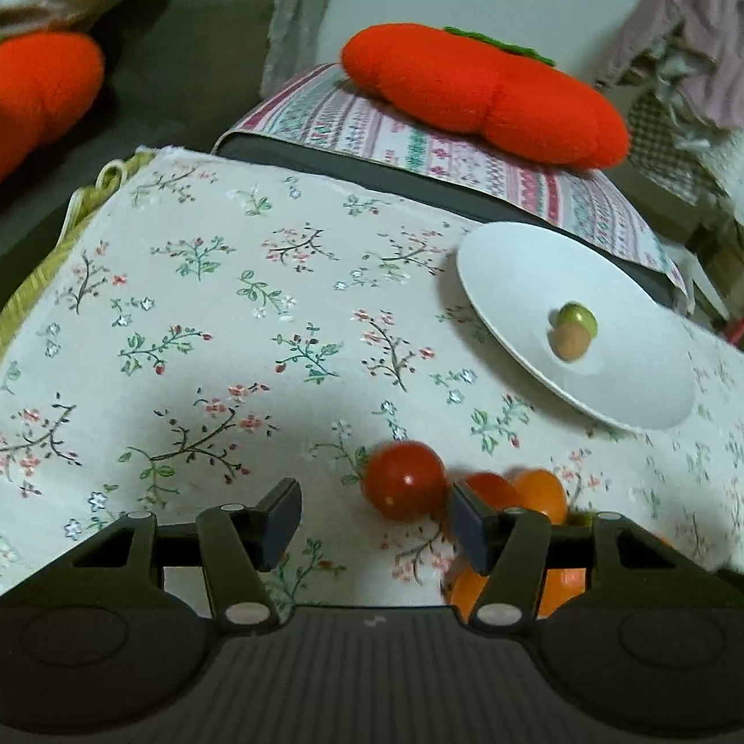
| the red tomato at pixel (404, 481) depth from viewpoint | 7 in |
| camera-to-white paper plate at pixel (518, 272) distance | 13 in |
